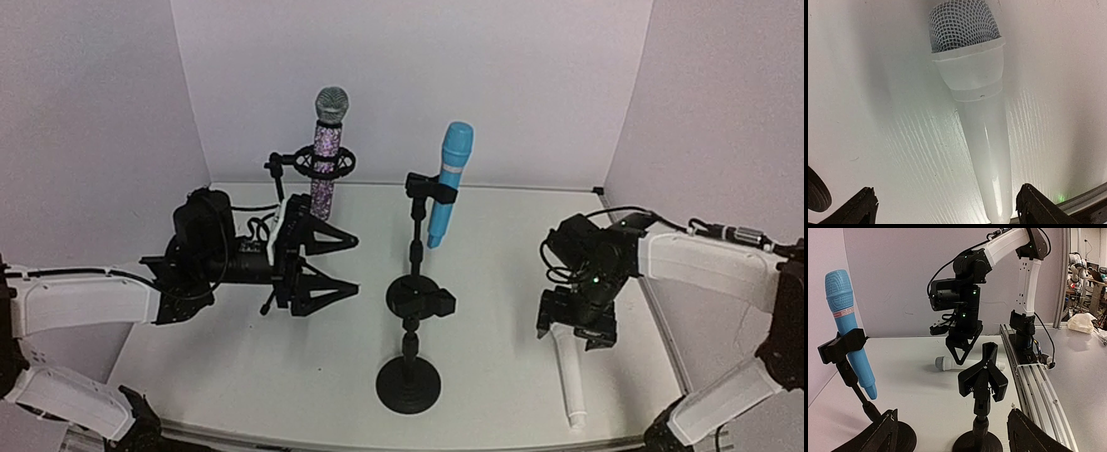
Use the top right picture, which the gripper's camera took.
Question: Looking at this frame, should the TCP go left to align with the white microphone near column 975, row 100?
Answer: No

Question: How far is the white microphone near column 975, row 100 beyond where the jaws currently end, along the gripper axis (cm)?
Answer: Close to 4.5 centimeters.

